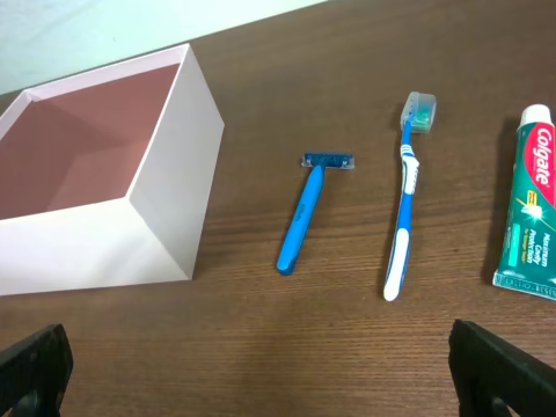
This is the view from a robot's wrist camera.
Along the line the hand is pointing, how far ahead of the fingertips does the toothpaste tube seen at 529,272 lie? 99 mm
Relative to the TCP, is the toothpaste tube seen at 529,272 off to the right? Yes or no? Yes
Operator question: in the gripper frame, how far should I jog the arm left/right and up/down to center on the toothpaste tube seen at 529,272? Right by 151 mm and down by 45 mm
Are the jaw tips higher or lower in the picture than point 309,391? Higher
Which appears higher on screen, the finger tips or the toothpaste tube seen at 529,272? The toothpaste tube seen at 529,272
